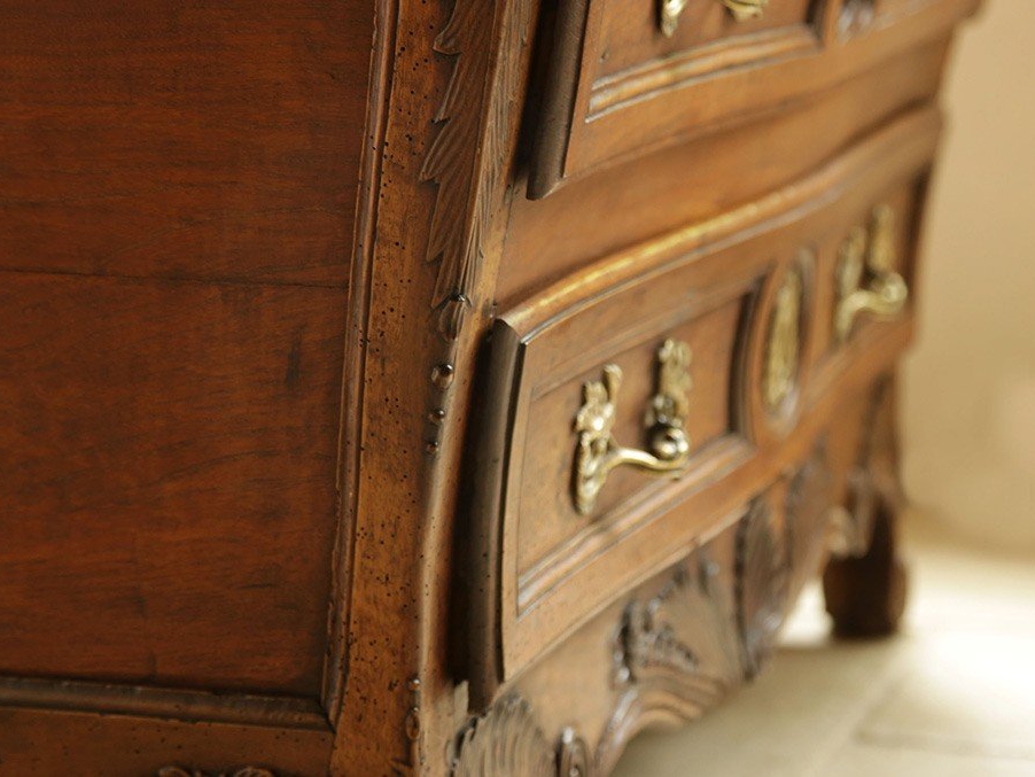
Input: what is distance between the ornate gilt hardware located at (x=655, y=424) and the carved cabriole leg located at (x=878, y=552)
Give it in centimetres. No need to be exact.
Output: 92
Input: Find the depth of the ornate gilt hardware located at (x=655, y=424). Give it in centimetres. No need to be exact.
Output: 176
Input: nearer the camera? the spot at (x=24, y=185) or the carved cabriole leg located at (x=878, y=552)
Output: spot at (x=24, y=185)
Input: What's the distance from my viewpoint to the spot at (x=129, y=430)? Give it in centimetres. No need to be exact.
Output: 148
Input: How far away does the spot at (x=8, y=113) sit from the point where this was shot? Give it in centimetres. No need to be exact.
Output: 144
Input: how far is it the spot at (x=8, y=113) to the spot at (x=426, y=109)
Give it in centimetres. No need to be exact.
Output: 25
Input: Range to the spot at (x=426, y=109)? Give it in centimetres. No need to be exact.
Output: 140
